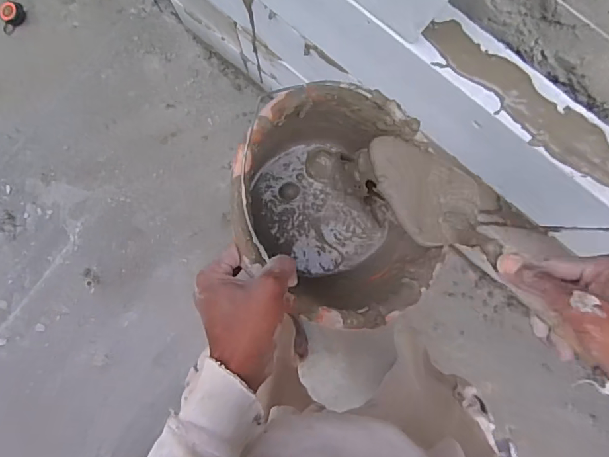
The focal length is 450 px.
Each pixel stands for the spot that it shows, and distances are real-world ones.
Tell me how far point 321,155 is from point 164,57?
3.437 feet

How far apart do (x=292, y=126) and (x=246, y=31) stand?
477 mm

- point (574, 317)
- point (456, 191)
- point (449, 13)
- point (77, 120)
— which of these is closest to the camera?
point (574, 317)

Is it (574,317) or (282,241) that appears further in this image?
(282,241)

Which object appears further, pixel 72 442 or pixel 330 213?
pixel 72 442

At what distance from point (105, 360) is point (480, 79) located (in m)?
1.34

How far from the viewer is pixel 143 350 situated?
1.42 m

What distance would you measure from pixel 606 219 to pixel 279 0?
0.55 metres

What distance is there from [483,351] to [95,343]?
1.18m

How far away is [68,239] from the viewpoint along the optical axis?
4.568 feet

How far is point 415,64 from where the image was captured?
584 millimetres

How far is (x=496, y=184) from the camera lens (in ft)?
2.50

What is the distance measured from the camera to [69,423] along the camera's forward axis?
142.1 cm

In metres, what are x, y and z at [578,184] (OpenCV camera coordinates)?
(0.318, -0.055, 0.582)

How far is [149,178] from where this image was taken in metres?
1.39

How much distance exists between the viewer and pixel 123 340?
4.612 feet

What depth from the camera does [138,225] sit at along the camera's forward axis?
139.5cm

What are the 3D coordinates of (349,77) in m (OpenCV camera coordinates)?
(0.073, -0.259, 0.768)

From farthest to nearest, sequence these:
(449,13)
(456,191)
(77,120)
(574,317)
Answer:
(77,120) → (449,13) → (456,191) → (574,317)

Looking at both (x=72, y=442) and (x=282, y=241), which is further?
(x=72, y=442)

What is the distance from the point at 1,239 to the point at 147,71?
728mm

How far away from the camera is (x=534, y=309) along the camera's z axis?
0.44m

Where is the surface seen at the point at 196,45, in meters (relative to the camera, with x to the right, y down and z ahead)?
(-0.347, -0.586, 1.378)
